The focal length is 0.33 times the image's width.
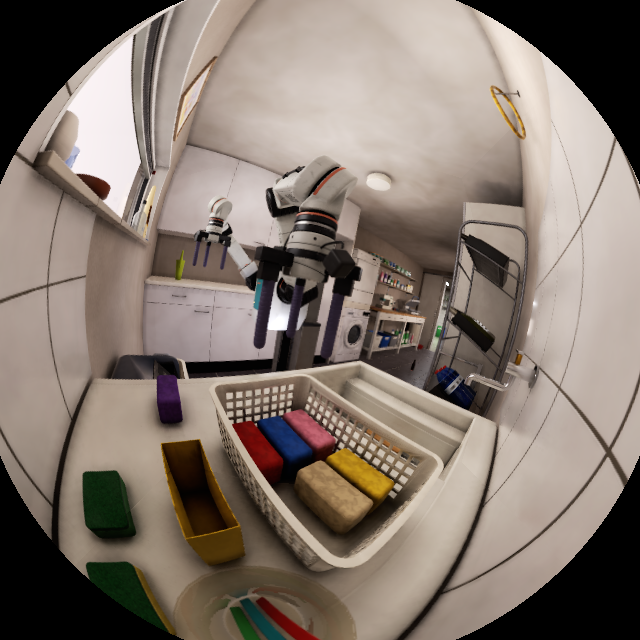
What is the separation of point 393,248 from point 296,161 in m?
3.284

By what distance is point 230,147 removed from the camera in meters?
1.440

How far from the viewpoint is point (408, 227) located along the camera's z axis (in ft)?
9.569

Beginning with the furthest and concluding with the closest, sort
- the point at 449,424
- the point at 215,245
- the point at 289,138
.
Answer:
1. the point at 215,245
2. the point at 289,138
3. the point at 449,424

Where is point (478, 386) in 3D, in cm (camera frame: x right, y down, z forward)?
(123.0, 51.6, 124.3)

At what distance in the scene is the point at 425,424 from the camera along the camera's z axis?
61.0 centimetres

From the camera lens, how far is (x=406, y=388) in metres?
0.763

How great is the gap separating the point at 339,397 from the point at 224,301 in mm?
1784

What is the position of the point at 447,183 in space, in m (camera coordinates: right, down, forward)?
(1.190, -1.274, 1.409)

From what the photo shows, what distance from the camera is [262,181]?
1.932m

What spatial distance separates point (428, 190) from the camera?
1667mm

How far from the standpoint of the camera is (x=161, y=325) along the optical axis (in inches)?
58.51

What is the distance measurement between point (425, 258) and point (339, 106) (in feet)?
14.447

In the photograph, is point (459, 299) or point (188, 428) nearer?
point (188, 428)

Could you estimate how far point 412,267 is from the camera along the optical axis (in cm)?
516.3

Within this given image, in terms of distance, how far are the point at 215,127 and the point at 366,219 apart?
2598 mm

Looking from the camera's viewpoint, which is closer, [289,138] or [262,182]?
[289,138]

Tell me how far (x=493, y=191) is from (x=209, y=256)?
9.934 ft

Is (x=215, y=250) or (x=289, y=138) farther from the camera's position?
(x=215, y=250)

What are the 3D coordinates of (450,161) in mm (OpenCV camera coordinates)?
(1033, -1255, 1090)

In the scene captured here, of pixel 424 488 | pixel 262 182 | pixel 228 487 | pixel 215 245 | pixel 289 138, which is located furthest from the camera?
pixel 215 245

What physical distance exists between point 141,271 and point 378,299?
13.811ft

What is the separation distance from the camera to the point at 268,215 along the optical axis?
2.114 m
